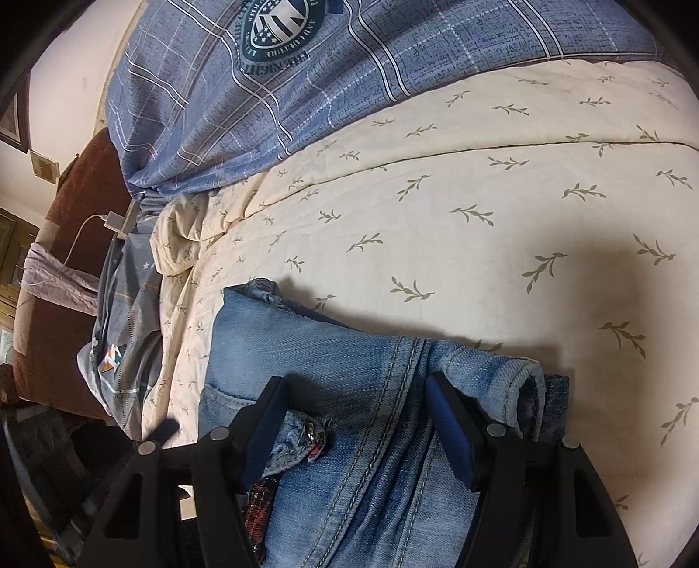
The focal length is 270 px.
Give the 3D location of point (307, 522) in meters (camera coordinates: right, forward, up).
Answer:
(-0.022, 0.095, -0.103)

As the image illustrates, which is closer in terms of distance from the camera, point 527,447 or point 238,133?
point 527,447

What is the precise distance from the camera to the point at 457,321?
126 millimetres

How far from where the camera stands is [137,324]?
0.349 m

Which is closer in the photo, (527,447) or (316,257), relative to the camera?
(527,447)

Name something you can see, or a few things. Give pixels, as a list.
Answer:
- round crest [280,25]

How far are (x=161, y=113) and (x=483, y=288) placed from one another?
56.6 centimetres

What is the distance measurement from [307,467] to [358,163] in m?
0.221

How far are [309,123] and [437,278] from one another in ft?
0.816

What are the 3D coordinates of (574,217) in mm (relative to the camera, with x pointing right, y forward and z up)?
(112, 97, 45)

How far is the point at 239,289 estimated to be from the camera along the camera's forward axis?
0.630ft

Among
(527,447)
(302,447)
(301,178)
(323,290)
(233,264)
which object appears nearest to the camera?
(527,447)

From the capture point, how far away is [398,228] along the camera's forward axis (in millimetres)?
165

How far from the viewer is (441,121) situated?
0.536 ft

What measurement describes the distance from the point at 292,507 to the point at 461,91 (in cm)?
30.7

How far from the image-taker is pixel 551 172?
108mm

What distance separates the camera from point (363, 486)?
0.093 m

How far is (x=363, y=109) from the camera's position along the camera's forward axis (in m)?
0.214
